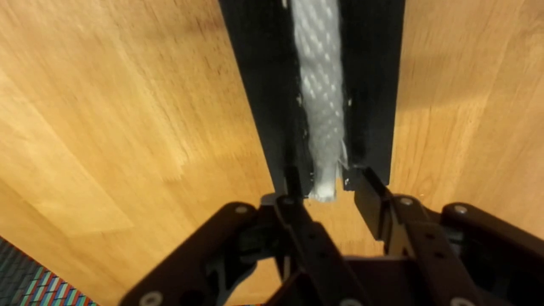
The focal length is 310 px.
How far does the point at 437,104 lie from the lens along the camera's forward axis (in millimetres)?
216

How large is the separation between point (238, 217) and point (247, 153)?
0.444 feet

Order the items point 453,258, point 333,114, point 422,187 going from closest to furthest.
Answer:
point 453,258
point 333,114
point 422,187

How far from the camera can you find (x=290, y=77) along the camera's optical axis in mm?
136

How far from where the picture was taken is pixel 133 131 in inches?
9.05

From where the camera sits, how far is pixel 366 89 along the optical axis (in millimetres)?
143

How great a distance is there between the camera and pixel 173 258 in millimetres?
92

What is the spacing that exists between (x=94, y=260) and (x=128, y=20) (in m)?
0.30

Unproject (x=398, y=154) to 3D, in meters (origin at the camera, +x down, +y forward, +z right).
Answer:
(0.000, 0.249, 0.100)

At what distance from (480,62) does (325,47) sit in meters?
0.13

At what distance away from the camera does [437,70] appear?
198mm

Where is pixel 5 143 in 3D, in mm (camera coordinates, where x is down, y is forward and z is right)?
(-9, 237, -203)

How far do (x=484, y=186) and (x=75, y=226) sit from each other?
0.39m

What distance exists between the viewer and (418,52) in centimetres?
18.9

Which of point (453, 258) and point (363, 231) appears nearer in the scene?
point (453, 258)

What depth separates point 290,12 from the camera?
0.391 ft

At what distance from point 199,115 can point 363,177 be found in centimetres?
12.2

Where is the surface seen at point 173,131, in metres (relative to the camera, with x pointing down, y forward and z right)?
(-0.018, 0.230, -0.074)

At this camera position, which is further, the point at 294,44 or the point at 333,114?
the point at 333,114

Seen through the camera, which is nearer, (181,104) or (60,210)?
(181,104)

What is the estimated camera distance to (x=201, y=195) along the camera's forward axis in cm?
28.2

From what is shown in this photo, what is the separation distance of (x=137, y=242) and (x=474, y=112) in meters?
0.34

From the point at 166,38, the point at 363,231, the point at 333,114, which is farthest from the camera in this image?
the point at 363,231
